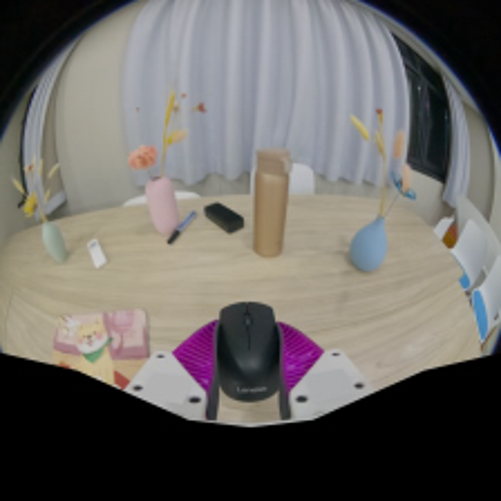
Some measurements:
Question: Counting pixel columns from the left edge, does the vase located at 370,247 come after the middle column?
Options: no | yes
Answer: yes

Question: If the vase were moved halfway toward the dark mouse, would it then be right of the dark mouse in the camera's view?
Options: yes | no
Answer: yes

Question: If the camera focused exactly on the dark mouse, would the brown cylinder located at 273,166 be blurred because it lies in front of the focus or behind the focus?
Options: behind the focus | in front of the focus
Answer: behind the focus

